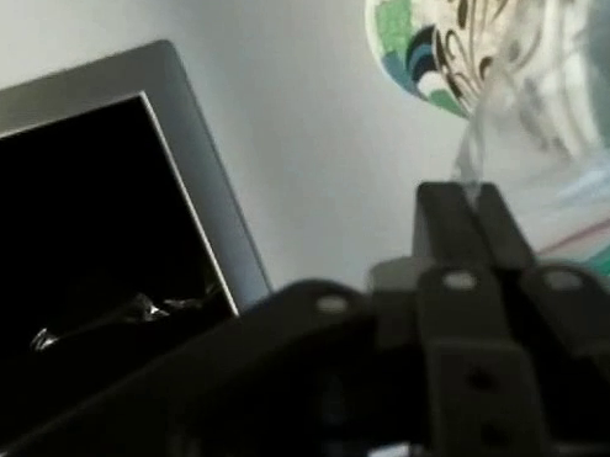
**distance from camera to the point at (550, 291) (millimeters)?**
around 128 millimeters

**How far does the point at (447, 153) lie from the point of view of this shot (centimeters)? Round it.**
around 35 centimeters

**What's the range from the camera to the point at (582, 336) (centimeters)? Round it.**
around 12 centimeters

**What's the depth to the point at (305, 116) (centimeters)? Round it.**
around 34 centimeters

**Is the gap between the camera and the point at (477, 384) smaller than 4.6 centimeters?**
no

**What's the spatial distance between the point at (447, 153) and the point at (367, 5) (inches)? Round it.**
around 3 inches

